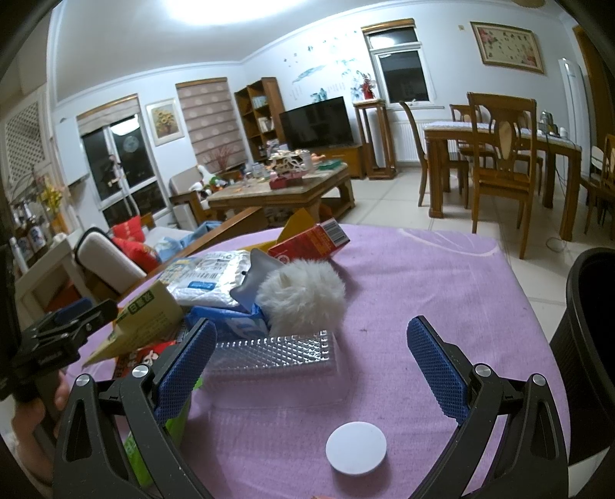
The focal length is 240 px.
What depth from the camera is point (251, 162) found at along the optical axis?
13.921 ft

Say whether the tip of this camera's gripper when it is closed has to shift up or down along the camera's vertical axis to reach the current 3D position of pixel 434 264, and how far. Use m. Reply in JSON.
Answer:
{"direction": "up", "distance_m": 0.028}

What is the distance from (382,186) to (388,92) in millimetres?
1606

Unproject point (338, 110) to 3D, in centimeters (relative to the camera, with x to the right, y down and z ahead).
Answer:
(41.7, -210.6, 293.8)

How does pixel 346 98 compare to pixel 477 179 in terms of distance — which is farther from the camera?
pixel 346 98

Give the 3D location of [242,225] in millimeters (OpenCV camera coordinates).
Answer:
(-305, -145, 1055)

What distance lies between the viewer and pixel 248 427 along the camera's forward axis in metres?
0.14

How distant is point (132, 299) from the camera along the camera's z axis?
0.561 ft

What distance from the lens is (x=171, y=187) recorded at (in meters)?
3.05

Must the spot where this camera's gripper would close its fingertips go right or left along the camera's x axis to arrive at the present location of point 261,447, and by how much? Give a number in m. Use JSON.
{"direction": "left", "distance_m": 0.033}

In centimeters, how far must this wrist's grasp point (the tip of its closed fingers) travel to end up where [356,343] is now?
7.4

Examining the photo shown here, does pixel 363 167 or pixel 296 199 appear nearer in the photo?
pixel 296 199

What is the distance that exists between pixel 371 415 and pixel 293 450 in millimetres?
57

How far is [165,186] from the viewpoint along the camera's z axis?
9.887ft

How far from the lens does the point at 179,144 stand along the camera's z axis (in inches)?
120.31

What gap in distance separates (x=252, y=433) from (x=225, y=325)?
0.275ft

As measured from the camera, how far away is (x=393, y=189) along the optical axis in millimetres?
2652

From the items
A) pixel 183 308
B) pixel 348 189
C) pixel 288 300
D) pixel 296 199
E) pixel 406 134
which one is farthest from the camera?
pixel 406 134

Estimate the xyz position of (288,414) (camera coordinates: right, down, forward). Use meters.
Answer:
(-0.014, 0.111, 0.141)

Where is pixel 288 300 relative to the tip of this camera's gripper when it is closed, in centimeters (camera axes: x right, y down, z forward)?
(-1.4, -0.8, 2.3)

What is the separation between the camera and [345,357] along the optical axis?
174 mm

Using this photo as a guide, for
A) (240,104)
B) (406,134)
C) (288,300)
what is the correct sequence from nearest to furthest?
1. (288,300)
2. (406,134)
3. (240,104)

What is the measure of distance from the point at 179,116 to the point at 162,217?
5.592 feet

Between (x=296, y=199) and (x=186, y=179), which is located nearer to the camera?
(x=296, y=199)

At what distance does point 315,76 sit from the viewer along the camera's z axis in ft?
10.16

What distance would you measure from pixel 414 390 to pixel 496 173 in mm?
1608

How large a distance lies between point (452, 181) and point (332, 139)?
182.2cm
